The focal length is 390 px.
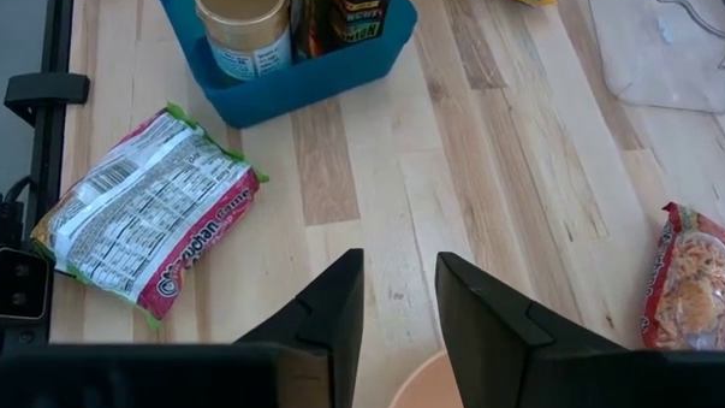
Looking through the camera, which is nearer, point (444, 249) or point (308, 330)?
point (308, 330)

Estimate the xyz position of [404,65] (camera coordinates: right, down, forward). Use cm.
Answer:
(4.2, -13.7, 38.4)

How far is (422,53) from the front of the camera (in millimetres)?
391

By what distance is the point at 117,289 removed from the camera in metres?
0.250

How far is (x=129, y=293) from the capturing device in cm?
25.0

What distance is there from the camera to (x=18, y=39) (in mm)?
353

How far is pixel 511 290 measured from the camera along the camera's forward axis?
79 mm

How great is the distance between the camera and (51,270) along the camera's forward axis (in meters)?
0.280

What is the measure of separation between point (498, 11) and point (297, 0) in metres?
0.242

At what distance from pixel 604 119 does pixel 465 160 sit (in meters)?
0.161

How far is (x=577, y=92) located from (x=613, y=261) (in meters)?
0.177

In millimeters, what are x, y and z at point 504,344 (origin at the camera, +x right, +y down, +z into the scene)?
(24, 24, 65)

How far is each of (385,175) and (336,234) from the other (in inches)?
2.71

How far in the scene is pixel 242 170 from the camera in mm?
290

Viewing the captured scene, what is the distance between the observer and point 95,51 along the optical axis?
1.149ft

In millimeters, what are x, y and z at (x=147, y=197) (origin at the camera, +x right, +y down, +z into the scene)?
(-145, -4, 262)

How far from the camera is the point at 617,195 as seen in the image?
0.361m

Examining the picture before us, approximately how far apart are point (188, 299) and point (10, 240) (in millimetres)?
118

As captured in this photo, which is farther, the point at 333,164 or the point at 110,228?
the point at 333,164

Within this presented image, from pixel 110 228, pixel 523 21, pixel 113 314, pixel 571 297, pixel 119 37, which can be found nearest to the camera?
pixel 110 228

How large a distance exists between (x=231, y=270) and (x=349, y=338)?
0.814ft

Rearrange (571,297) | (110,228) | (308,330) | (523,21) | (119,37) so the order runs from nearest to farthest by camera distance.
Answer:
(308,330) → (110,228) → (571,297) → (119,37) → (523,21)

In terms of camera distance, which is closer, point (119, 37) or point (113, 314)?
point (113, 314)
